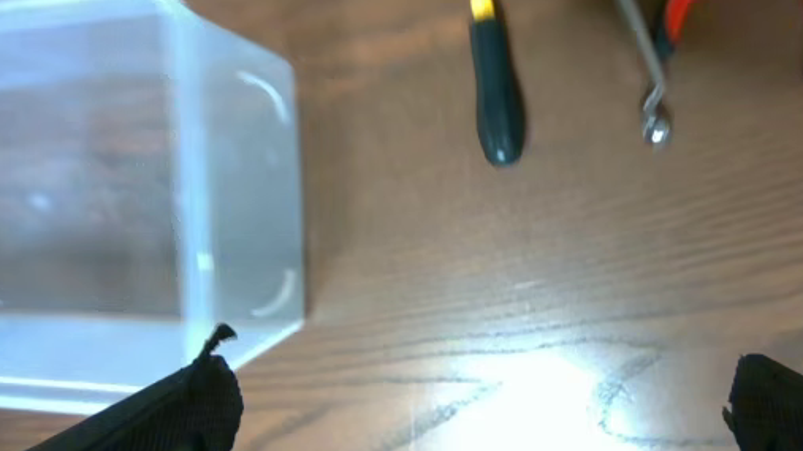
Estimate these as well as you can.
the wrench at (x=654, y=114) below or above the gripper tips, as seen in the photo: Above.
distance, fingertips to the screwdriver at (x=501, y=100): 18.6 centimetres.
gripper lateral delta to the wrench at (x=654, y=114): Right 8.4 centimetres.
